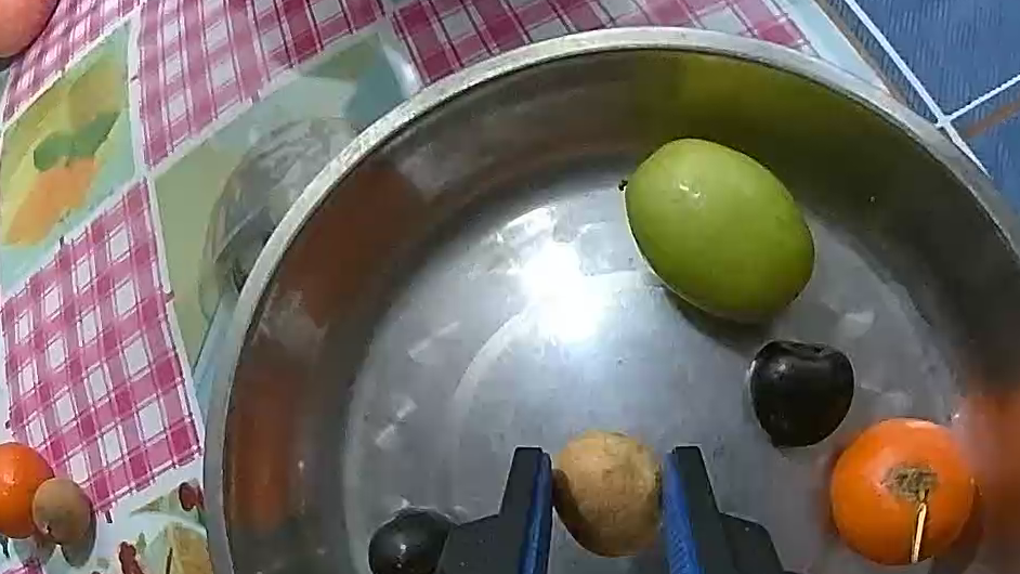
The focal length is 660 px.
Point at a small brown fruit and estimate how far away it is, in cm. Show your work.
Location: (604, 473)
Endpoints: (606, 432), (606, 555)
Size in the image = 555 − 432 = 123 px
True size ≈ 2.5 cm
Distance from the camera = focal length × true size / size in the image = 660 × 2.5 / 123 = 13.4 cm
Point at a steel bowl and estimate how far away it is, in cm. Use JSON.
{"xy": [454, 298], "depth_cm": 19.2}
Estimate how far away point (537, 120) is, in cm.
18.3
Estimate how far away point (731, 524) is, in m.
0.097
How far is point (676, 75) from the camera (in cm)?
17.3
